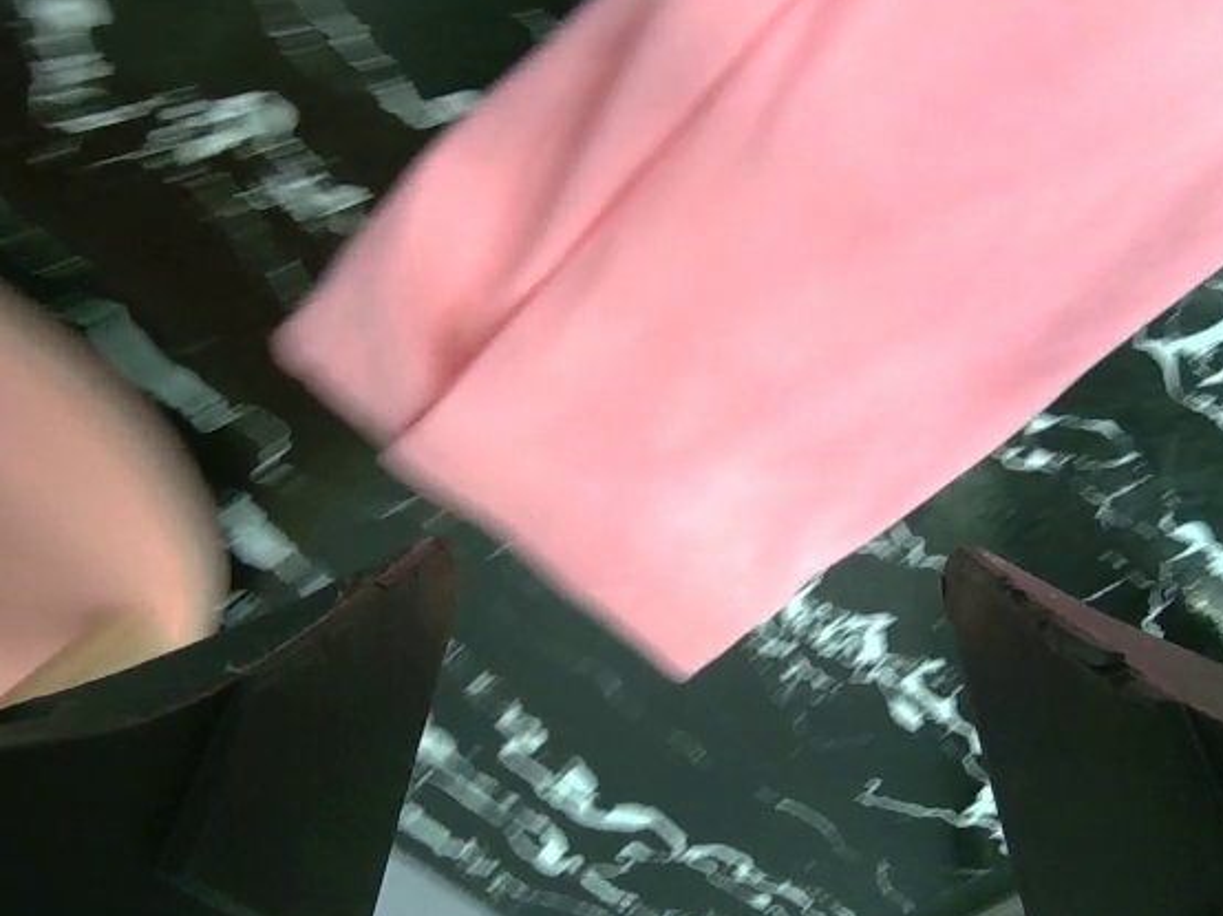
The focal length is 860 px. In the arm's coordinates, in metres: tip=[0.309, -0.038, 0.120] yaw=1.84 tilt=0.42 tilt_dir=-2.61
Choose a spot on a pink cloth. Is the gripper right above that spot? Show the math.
Pink cloth: pixel (835, 188)
Spot straight below the gripper: (749, 347)
Error right in the picture ≈ 0.022 m
Error up in the picture ≈ 0.046 m
Picture right, in the arm's axes = (cos(yaw), sin(yaw)) = (cos(1.84), sin(1.84)) = (-0.266, 0.964)
Picture up, in the arm's axes = (-sin(yaw), cos(yaw)) = (-0.964, -0.266)
Move = error right × picture right + error up × picture up = 0.022 × (-0.266, 0.964) + 0.046 × (-0.964, -0.266) = (-0.050, 0.009) m
Target = tip + move = (0.309, -0.038) + (-0.050, 0.009) = (0.259, -0.029) m
Distance to move = √((-0.050)² + 0.009²) = 0.051 m
Lined up (within 0.02 m)? 0.051 ≥ 0.02, so no
